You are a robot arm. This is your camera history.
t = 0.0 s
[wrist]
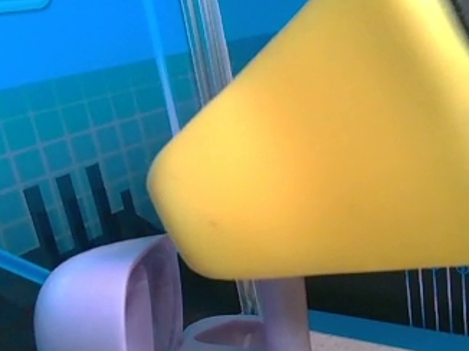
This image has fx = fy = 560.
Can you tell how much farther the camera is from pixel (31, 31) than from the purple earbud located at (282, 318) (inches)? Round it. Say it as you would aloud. twenty-two inches
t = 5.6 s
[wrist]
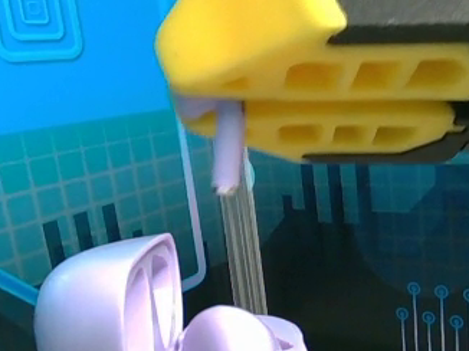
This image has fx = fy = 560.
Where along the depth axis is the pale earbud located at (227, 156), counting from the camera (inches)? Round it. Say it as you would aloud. four inches
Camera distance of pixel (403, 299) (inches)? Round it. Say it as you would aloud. twenty-nine inches
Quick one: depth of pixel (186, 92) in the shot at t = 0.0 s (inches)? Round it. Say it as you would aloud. thirty-two inches
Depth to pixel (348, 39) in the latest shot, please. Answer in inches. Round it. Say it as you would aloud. four inches
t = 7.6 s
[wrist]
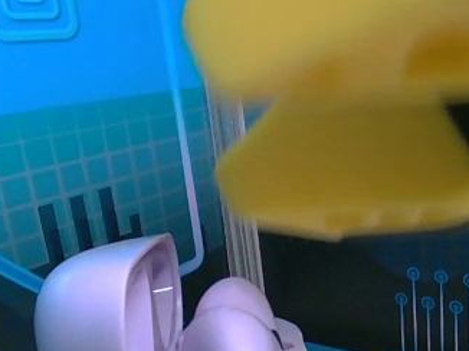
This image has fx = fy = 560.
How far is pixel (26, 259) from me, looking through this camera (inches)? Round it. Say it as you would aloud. twenty-four inches
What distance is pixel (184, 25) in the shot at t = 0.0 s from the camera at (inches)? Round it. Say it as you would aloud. thirty-one inches
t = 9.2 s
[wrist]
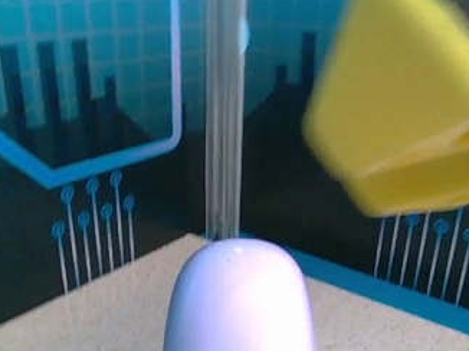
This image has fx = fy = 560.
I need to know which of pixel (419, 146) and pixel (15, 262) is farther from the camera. pixel (15, 262)
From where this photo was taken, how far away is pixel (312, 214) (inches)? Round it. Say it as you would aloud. thirty-one inches
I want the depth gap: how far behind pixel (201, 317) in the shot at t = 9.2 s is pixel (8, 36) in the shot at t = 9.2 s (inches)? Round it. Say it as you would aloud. twenty inches
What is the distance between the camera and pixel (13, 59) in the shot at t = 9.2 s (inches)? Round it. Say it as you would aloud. twenty-three inches
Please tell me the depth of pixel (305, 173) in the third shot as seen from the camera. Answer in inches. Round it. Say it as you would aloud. five inches
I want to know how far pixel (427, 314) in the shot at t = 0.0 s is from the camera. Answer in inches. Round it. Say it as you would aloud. twenty-nine inches
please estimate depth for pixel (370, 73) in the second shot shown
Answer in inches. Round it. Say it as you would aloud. four inches
